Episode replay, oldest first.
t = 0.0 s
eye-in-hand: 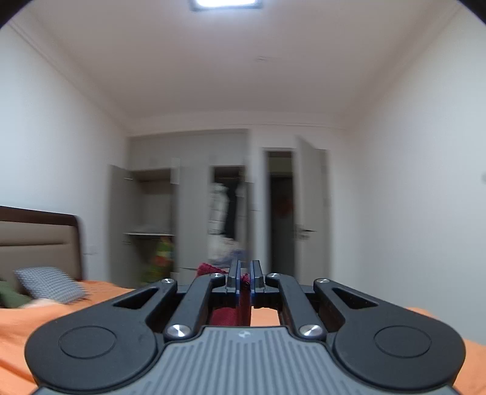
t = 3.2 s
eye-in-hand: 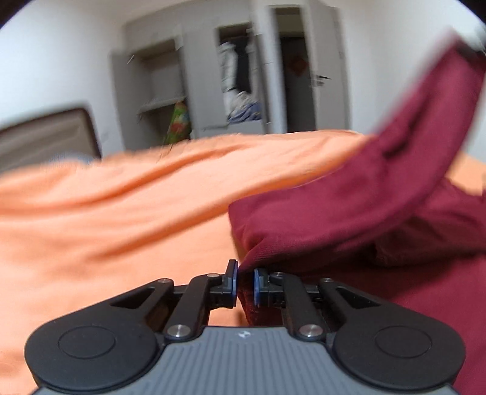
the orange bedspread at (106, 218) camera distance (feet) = 1.0
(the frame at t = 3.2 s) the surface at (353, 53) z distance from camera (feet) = 7.2
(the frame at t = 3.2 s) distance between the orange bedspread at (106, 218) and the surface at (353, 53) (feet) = 10.7
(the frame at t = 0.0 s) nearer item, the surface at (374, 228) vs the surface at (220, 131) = surface at (374, 228)
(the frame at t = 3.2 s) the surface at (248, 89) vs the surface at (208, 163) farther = surface at (248, 89)
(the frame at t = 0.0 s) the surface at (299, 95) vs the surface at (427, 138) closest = surface at (427, 138)
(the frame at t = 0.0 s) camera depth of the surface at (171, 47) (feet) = 5.6
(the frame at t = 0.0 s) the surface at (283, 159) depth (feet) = 11.2
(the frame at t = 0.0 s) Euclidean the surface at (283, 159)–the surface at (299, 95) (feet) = 3.5
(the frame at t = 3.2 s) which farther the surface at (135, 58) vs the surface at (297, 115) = surface at (297, 115)
